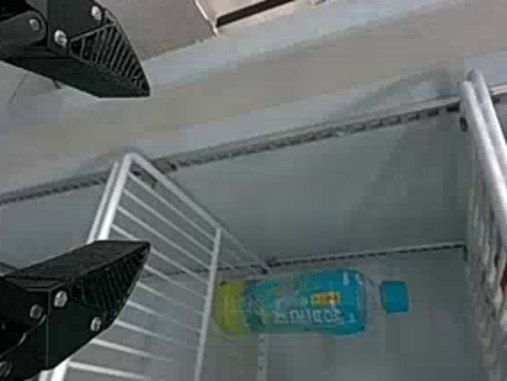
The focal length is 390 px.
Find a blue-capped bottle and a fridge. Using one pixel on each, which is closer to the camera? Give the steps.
Blue-capped bottle: at (326, 301), depth ~ 38.1 cm
Fridge: at (333, 127), depth ~ 31.5 cm
Depths: 31.5 < 38.1
Answer: fridge
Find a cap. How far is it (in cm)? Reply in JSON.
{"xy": [394, 291], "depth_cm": 37.9}
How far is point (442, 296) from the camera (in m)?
0.505
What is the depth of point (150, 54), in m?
1.202
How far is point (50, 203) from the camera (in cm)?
45.7
